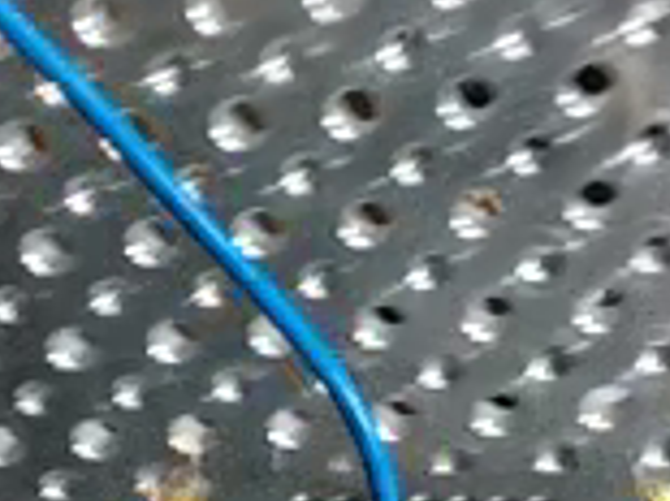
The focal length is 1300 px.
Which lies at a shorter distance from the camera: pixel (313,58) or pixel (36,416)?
pixel (313,58)
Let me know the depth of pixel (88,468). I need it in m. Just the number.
0.262
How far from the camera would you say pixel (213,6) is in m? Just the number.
0.224
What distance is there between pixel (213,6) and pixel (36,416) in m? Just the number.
0.091
